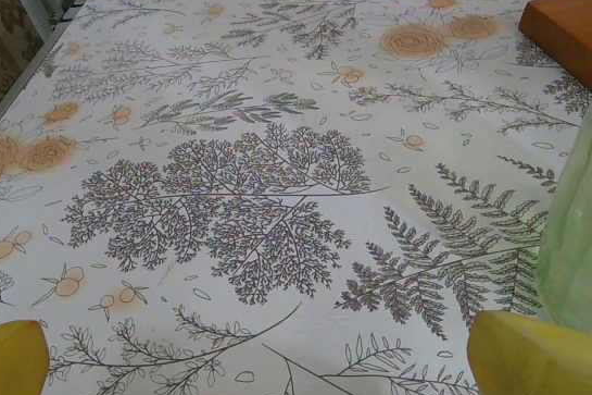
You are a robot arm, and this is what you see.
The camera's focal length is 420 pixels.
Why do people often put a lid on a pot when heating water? A lid keeps the heat in, so the water boils faster.
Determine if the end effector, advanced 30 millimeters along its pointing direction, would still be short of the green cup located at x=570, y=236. Yep.
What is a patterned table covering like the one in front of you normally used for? It is normally used to protect and decorate the top of a table.
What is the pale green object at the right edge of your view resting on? It is resting on the white surface printed with plants and flowers.
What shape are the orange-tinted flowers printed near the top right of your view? They are roughly round, like open roses.
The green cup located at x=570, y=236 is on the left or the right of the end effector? Right.
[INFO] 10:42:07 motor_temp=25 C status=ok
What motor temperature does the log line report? The log line reports a motor temperature of 25 C.
